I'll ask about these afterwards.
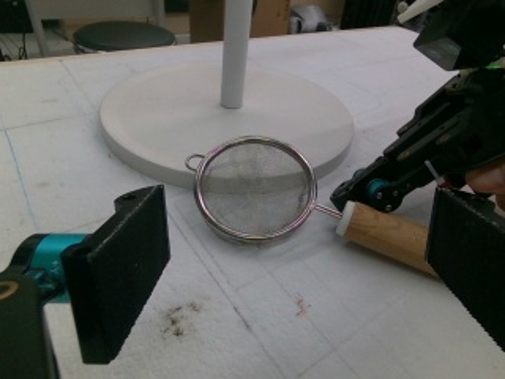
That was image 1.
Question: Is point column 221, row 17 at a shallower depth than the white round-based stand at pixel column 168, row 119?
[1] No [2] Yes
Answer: 1

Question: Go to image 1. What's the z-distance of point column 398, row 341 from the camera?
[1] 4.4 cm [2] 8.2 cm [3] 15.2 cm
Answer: 3

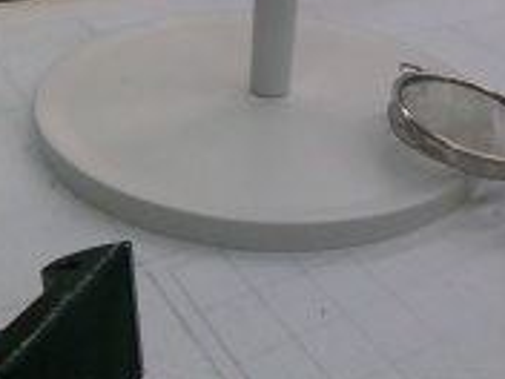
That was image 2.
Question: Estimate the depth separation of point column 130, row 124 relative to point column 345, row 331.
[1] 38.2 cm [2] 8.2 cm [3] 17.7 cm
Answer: 2

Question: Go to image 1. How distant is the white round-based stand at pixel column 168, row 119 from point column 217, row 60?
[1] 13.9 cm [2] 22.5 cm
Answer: 1

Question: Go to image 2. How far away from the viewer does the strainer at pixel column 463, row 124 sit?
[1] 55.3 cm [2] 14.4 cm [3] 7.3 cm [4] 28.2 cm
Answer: 4

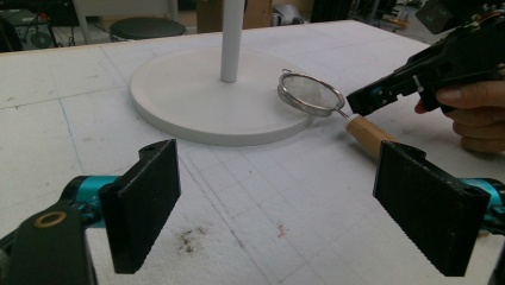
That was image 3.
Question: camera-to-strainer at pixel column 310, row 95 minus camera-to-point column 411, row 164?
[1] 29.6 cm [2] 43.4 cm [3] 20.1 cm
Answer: 3

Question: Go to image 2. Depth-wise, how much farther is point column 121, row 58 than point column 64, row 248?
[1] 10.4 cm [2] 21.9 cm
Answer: 1

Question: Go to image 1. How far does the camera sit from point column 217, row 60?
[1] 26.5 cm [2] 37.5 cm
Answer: 2

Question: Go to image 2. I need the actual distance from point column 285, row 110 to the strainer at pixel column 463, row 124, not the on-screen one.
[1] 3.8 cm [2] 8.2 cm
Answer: 2

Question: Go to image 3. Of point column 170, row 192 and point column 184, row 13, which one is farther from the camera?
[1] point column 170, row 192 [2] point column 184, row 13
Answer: 2

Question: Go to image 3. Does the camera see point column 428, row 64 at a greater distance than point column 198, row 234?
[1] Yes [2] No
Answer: 1

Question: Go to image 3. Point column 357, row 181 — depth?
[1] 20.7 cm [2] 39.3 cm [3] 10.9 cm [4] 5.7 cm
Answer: 1

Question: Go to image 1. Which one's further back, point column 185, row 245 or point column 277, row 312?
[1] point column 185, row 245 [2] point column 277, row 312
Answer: 1

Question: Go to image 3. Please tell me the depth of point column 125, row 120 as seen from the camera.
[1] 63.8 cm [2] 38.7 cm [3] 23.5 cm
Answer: 3

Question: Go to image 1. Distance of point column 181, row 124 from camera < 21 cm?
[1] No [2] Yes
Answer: 1

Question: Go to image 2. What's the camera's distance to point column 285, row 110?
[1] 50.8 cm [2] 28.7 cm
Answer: 2

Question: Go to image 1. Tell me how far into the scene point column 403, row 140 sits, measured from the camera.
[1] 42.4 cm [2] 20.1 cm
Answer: 2

